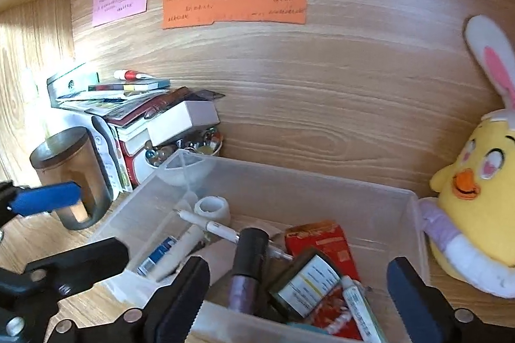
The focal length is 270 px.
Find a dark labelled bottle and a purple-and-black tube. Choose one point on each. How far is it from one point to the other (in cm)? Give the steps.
Dark labelled bottle: pixel (304, 286), depth ~ 18.5 cm
Purple-and-black tube: pixel (246, 273), depth ~ 19.4 cm
Gap in the image plane ~ 4.4 cm
Depth gap = 19.4 - 18.5 = 0.9 cm
Total distance = sqrt(gap in the image plane**2 + depth gap**2) = sqrt(4.4**2 + 0.9**2) = 4.5 cm
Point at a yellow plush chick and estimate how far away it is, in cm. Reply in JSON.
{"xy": [504, 200], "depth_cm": 16.6}
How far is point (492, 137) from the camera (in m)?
0.187
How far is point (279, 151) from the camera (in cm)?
36.1
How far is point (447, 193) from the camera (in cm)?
23.1
